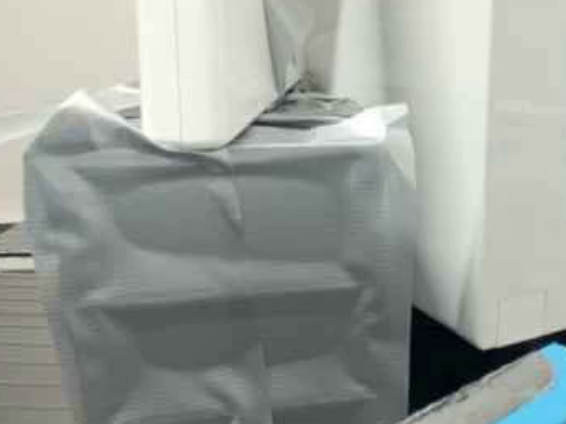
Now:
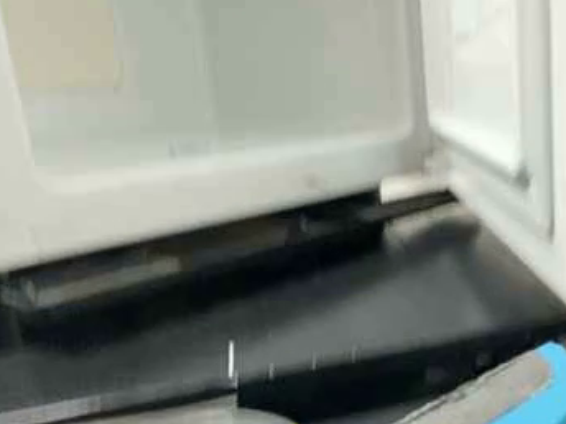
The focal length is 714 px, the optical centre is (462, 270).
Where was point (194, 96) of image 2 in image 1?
out of view
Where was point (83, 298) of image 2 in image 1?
out of view
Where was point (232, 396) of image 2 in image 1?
out of view
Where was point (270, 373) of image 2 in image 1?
out of view
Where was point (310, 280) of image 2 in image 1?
out of view
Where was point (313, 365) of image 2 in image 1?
out of view
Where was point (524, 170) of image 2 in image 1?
out of view
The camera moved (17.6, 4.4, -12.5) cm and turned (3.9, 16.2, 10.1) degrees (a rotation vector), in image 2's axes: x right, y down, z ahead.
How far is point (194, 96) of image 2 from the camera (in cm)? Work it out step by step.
In image 1: out of view, so can't triangulate
Estimated depth ≈ 69.6 cm
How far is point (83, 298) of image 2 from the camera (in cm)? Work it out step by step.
In image 1: out of view, so can't triangulate
Estimated depth ≈ 34.0 cm
